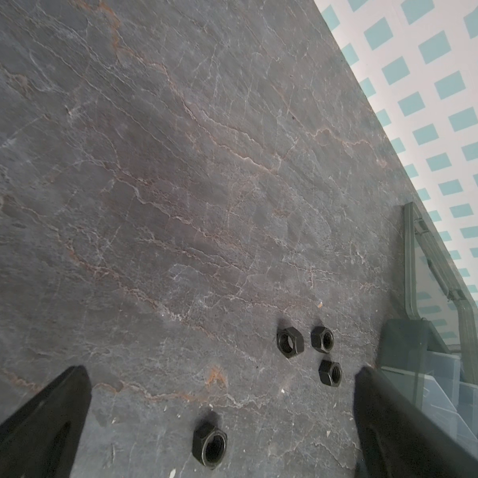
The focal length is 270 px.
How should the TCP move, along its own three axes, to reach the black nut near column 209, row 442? Left by 5 mm / down by 115 mm / forward by 41 mm.
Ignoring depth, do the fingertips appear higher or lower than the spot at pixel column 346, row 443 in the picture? Higher.
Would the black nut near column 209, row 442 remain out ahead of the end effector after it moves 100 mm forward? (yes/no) No.
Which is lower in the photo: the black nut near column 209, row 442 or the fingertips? The black nut near column 209, row 442.
